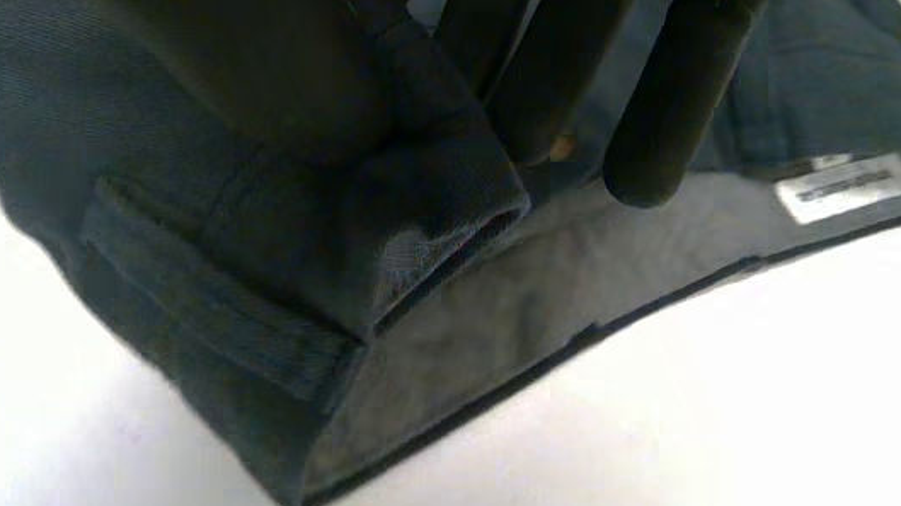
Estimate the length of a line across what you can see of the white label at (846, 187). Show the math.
Physical span ≈ 1.7 cm
Opposite edges: (841, 166), (853, 209)
Apparent span = √((853 - 841)² + (209 - 166)²) = 45 px
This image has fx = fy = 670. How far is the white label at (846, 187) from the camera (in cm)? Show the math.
Depth = focal length × physical span / apparent span = 670 × 1.7 / 45 = 25.3 cm
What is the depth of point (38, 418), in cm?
13.7
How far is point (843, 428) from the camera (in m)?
0.197
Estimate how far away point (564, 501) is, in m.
0.164
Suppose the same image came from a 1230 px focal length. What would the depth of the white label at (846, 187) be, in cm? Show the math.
Depth = focal length × physical span / apparent span = 1230 × 1.7 / 45 = 46.5 cm
